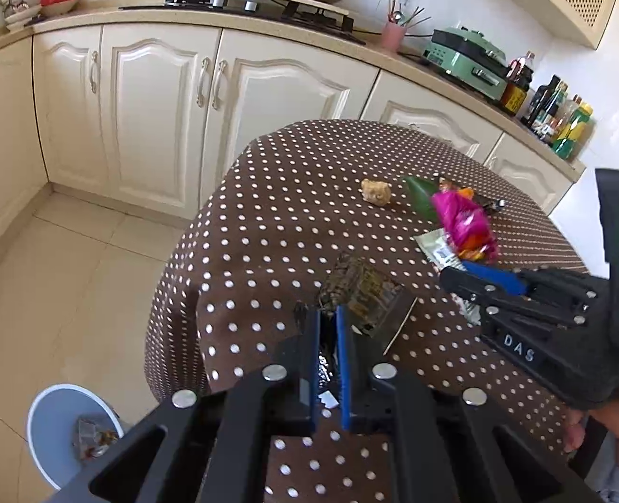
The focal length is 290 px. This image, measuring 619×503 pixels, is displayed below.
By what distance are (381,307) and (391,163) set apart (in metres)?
0.195

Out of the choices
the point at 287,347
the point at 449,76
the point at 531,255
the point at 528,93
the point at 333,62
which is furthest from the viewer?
the point at 528,93

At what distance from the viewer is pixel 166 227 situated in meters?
1.044

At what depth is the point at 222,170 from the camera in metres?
0.841

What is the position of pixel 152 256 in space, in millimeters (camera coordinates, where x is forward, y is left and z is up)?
(941, 565, -21)

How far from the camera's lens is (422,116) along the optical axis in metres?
0.662

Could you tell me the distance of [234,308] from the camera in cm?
14.3

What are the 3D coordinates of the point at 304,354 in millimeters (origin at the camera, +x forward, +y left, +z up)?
(87, 2, -32)

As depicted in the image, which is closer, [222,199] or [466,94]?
[222,199]

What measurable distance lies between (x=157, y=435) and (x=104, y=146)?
1073mm

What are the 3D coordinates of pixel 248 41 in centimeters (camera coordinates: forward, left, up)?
(55.5, 15.4, 50.0)

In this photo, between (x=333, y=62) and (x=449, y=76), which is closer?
(x=333, y=62)

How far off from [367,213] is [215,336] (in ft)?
0.489

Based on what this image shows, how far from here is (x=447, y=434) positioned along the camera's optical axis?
0.061 meters

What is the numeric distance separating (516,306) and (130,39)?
0.952 m

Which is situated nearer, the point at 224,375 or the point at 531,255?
the point at 224,375

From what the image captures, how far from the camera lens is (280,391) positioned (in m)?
0.075

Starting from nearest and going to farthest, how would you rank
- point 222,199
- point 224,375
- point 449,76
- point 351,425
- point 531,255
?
point 351,425 → point 224,375 → point 222,199 → point 531,255 → point 449,76

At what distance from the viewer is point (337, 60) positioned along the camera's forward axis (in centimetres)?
58.2

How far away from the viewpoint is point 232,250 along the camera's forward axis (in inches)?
6.62

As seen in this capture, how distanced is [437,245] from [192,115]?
757mm

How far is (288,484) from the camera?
0.094 m

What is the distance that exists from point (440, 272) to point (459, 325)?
0.043 metres
